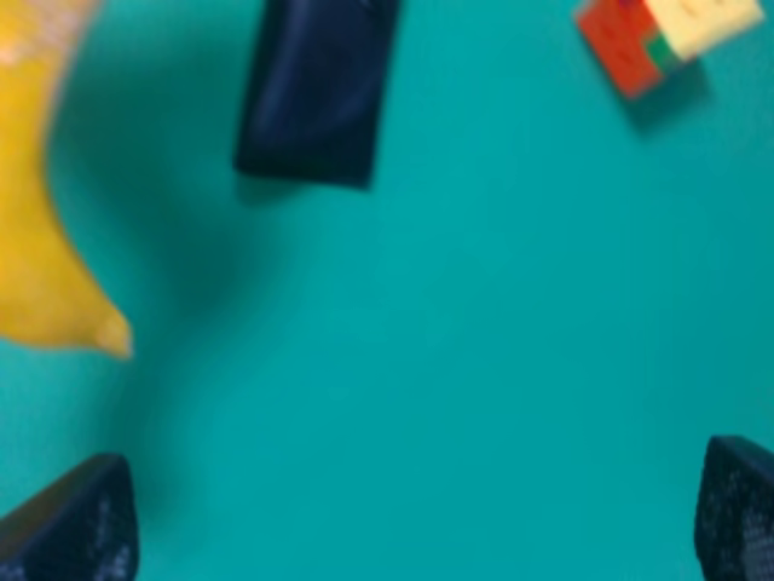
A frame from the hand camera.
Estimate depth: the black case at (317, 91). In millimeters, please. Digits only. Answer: 337
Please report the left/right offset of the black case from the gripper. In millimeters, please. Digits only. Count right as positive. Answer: -35
